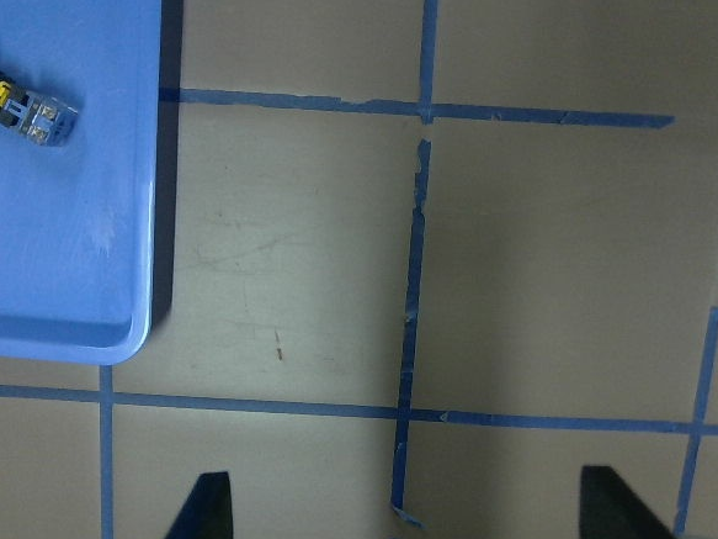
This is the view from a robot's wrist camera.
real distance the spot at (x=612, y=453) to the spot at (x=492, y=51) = 13.2 in
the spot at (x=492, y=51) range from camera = 16.5 in
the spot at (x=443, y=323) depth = 17.8 in
